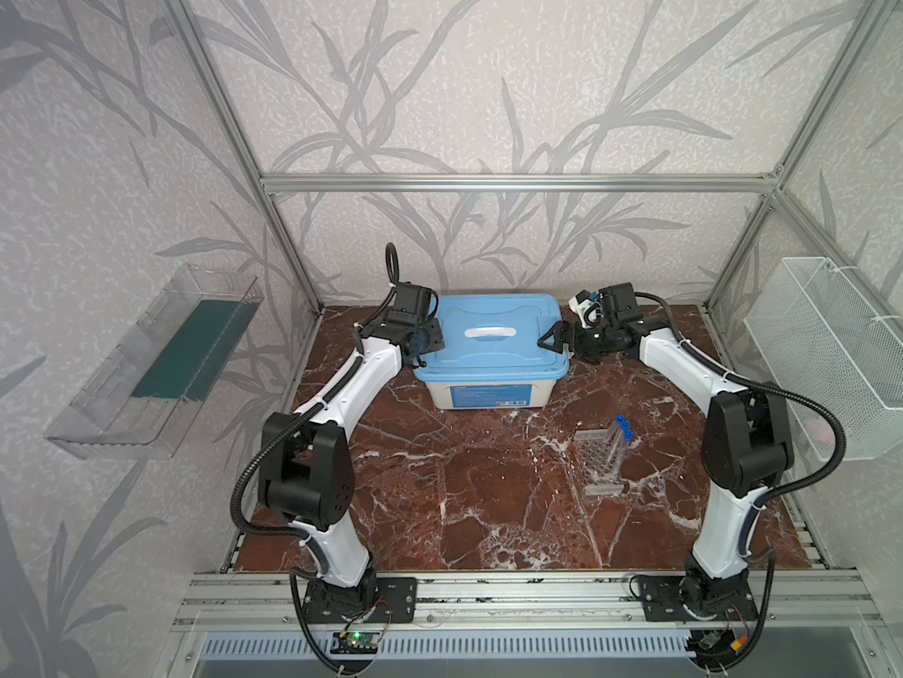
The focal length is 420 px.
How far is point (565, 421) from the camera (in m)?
0.995
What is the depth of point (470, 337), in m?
0.928
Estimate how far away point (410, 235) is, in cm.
110.3
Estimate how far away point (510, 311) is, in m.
0.975
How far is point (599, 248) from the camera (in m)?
1.142
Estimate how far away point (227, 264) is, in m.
0.886
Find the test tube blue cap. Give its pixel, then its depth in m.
(624, 425), 0.804 m
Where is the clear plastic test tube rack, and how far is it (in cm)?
(601, 456), 91.1 cm
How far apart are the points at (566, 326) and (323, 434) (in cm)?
53.2
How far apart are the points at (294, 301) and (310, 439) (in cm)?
78.7
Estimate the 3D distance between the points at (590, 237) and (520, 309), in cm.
31.2
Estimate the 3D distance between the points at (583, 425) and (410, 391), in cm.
43.7
